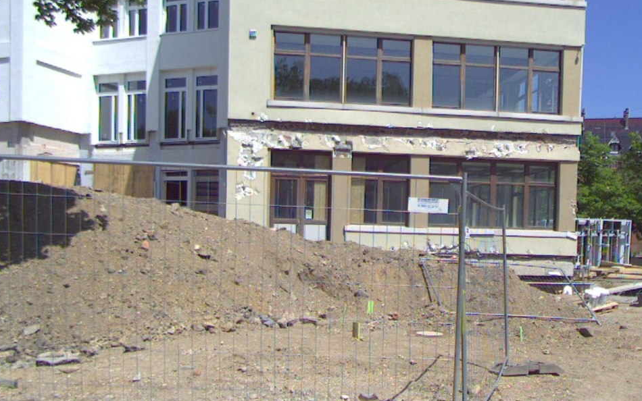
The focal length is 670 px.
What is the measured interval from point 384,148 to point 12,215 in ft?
51.0

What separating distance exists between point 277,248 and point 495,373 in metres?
7.01

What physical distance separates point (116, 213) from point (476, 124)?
53.8 ft

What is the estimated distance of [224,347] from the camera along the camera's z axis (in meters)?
8.54

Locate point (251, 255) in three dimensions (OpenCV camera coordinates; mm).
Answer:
(-1361, 1064, 13252)

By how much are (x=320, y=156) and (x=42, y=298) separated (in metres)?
15.9

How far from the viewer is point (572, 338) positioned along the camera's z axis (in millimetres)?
10613

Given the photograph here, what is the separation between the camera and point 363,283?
13.6 metres

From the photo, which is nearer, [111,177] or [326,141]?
[326,141]

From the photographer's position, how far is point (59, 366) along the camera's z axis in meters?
6.89

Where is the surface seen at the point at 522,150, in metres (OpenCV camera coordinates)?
(7.63, -1.82, 25.03)

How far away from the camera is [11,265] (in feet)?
32.8

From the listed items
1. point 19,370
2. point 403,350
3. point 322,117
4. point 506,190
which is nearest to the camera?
point 19,370

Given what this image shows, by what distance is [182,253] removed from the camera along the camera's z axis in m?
11.6

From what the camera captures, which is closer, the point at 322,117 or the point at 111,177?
the point at 322,117

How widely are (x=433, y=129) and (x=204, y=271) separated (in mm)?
15118

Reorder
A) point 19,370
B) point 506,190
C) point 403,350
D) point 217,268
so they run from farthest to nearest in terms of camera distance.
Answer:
point 506,190
point 217,268
point 403,350
point 19,370

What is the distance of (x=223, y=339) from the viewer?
29.5 ft

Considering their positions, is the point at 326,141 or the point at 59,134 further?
the point at 59,134

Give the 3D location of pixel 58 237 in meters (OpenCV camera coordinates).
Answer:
(-4.12, 0.57, 10.68)

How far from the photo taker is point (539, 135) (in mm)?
25277

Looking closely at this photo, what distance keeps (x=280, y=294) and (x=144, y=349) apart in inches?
189

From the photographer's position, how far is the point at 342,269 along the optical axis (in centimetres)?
1390
